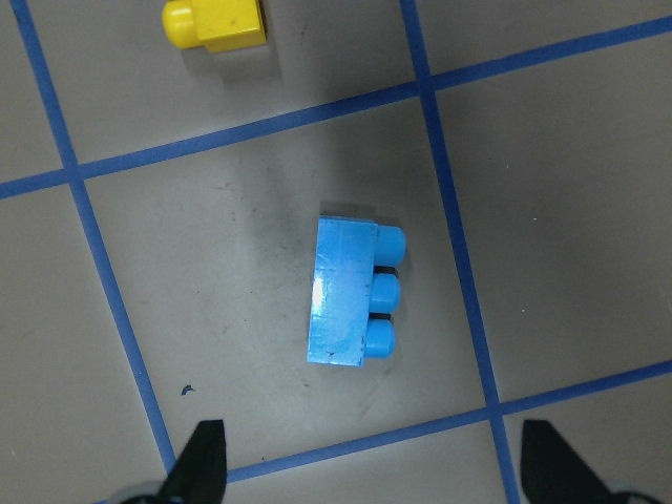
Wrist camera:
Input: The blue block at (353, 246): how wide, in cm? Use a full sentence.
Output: The blue block at (353, 246) is roughly 5.6 centimetres across.
